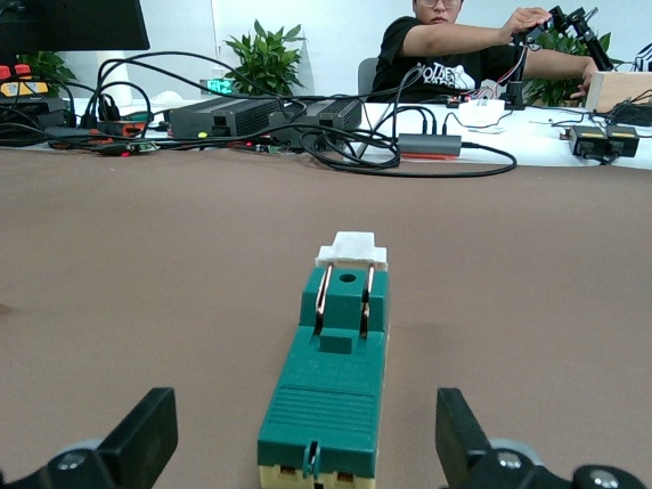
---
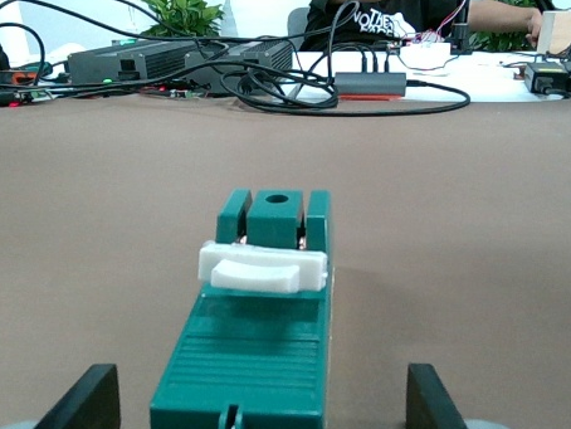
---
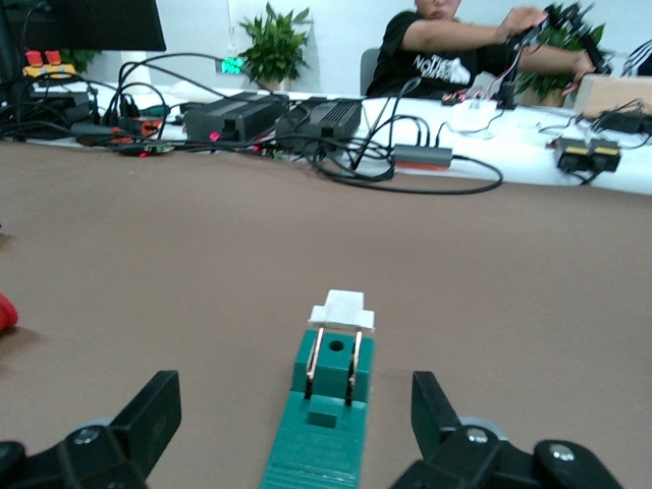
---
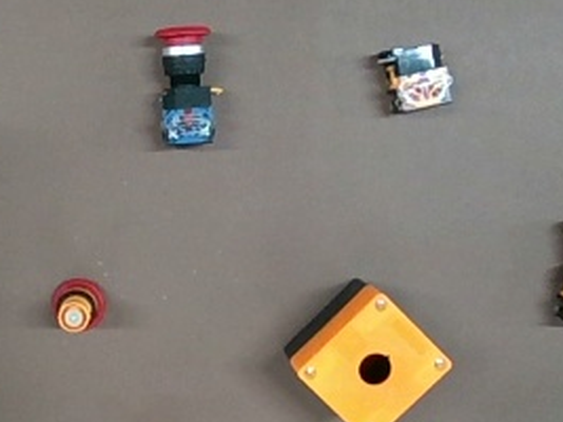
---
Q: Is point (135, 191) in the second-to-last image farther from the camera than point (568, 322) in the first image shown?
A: yep
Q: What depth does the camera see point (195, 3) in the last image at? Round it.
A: 58 cm
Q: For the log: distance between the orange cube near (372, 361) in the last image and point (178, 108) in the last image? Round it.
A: 21 cm
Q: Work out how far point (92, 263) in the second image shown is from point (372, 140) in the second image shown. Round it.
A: 28 cm
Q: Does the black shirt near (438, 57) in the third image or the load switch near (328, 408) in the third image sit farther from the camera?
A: the black shirt
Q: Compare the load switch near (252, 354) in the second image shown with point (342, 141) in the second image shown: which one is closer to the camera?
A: the load switch near (252, 354) in the second image shown
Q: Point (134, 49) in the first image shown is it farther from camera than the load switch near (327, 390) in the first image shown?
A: yep
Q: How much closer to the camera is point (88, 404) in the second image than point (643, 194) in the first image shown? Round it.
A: 35 cm
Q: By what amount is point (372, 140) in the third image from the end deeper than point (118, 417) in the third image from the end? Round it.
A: 29 cm
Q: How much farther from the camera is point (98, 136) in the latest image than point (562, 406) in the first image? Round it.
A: 37 cm
